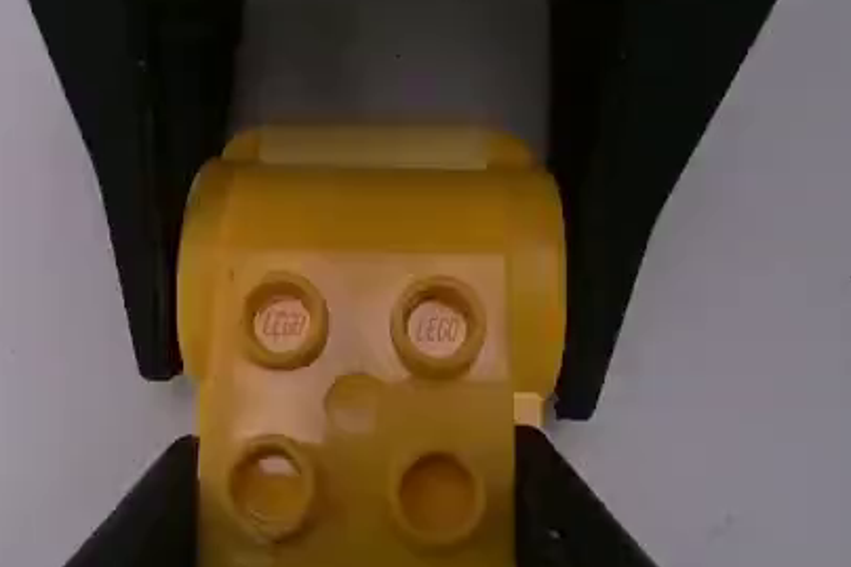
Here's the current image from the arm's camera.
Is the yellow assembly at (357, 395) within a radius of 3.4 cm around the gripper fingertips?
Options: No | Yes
Yes

